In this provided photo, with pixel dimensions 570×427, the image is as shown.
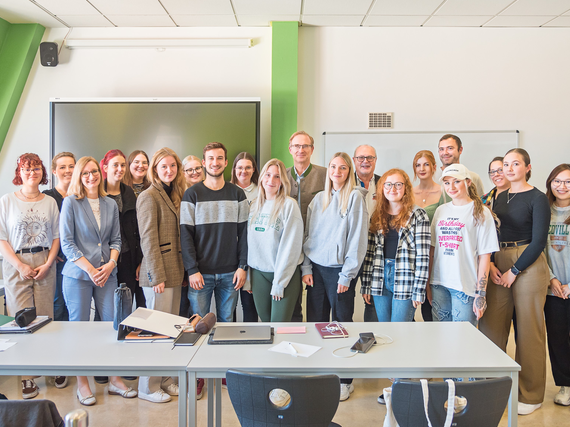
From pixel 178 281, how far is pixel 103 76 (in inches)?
111

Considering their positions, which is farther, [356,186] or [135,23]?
[135,23]

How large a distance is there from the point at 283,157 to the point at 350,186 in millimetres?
1720

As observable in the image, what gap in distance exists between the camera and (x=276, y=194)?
2.60 meters

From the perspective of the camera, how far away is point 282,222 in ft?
8.34

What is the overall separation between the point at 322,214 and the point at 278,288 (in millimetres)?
552

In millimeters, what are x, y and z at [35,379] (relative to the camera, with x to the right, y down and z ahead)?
(-1878, 1253, 2976)

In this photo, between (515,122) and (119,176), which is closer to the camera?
(119,176)

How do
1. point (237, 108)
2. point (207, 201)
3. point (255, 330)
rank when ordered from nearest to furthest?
point (255, 330) → point (207, 201) → point (237, 108)

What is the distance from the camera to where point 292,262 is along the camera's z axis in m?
2.51

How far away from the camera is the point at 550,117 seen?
431 centimetres

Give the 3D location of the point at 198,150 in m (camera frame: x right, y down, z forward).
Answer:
(-0.91, -0.66, 4.17)

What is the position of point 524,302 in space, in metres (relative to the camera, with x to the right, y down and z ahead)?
(1.48, 0.55, 2.48)

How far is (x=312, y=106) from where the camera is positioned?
4.28m

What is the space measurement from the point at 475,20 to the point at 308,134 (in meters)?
2.30

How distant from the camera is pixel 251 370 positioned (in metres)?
1.49

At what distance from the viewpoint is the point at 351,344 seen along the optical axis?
1753 mm

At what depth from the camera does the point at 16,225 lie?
2.60m

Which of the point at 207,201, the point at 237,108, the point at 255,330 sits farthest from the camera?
the point at 237,108

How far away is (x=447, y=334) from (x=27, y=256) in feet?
8.50

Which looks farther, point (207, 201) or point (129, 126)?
point (129, 126)

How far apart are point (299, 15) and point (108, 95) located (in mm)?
2179

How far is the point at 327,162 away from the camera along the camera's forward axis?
432 centimetres
